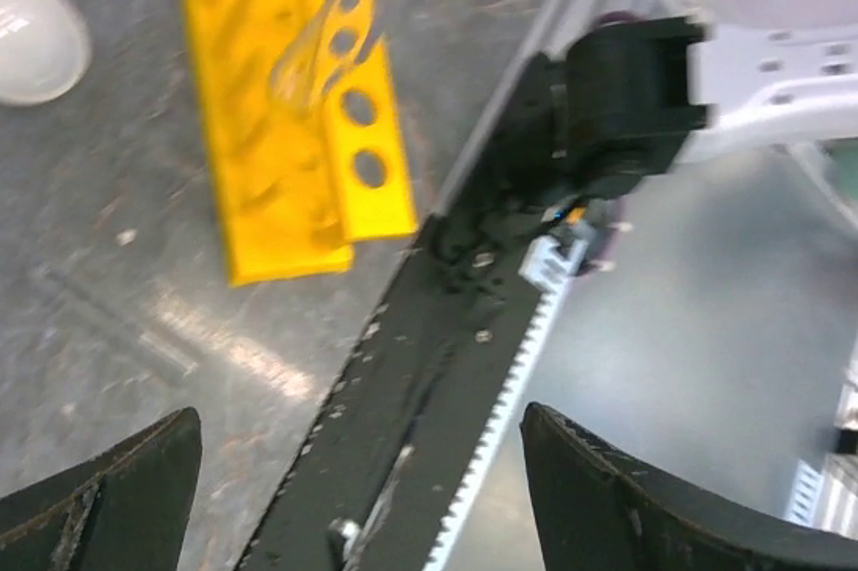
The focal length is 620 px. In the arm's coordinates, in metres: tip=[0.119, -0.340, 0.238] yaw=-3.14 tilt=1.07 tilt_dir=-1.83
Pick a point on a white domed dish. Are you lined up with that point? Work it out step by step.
White domed dish: pixel (11, 41)
Where the gripper would land, going straight down: (195, 427)
Offset right in the image: about -0.103 m
Offset up in the image: about 0.195 m
Image right, in the arm's axes = (cos(yaw), sin(yaw)) = (cos(-3.14), sin(-3.14)) = (-1.000, -0.002)
Image up, in the arm's axes = (-sin(yaw), cos(yaw)) = (0.002, -1.000)
Move = offset right * image right + offset up * image up = -0.103 * (-1.000, -0.002) + 0.195 * (0.002, -1.000) = (0.103, -0.195) m
New position = tip + move = (0.119, -0.340) + (0.103, -0.195) = (0.222, -0.535) m
Length of the move = sqrt(0.103^2 + (-0.195)^2) = 0.221 m
Lined up (within 0.02 m)? 0.221 >= 0.02, so no
